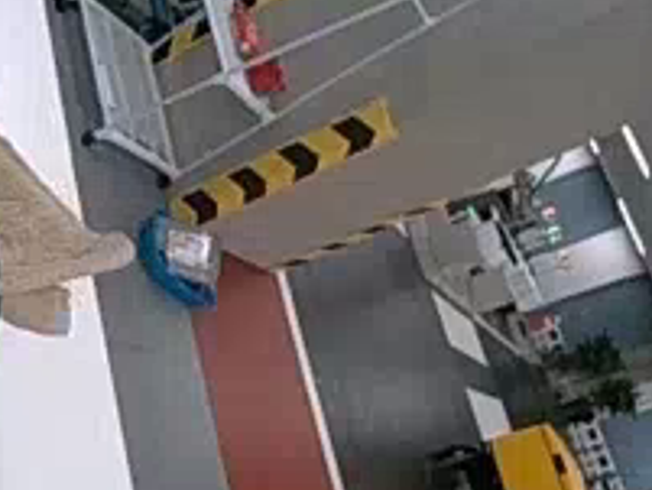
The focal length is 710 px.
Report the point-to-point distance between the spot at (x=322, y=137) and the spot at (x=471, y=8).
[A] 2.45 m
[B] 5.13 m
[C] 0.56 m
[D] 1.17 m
[C]
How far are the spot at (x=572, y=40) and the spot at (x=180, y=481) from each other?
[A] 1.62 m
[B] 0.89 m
[A]
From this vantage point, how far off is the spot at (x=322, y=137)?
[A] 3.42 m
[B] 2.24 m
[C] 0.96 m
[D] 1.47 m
[B]
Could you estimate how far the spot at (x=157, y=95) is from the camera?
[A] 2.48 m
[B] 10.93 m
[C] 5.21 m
[A]
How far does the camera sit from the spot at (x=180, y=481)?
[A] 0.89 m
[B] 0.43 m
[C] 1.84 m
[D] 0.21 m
[C]
